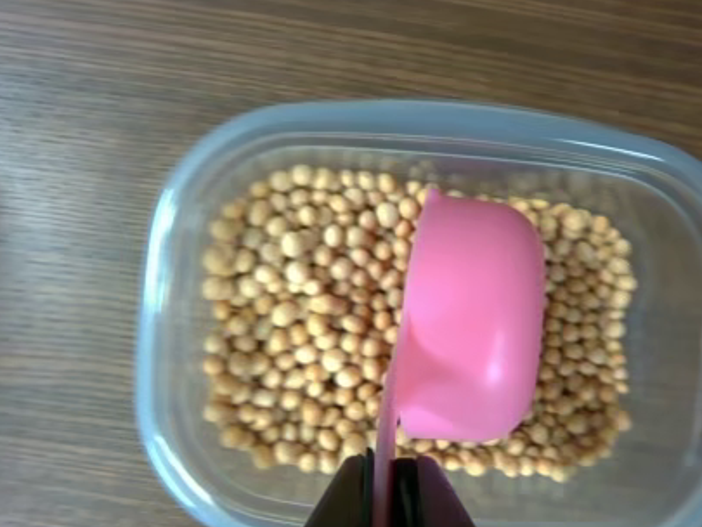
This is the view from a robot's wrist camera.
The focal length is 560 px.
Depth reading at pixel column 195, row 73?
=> ~8.6 inches
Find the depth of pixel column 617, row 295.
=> ~7.2 inches
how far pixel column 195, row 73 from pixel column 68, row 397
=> ~5.2 inches
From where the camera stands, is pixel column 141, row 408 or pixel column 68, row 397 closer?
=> pixel column 141, row 408
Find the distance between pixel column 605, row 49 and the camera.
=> ~8.3 inches
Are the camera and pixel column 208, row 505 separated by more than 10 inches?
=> no
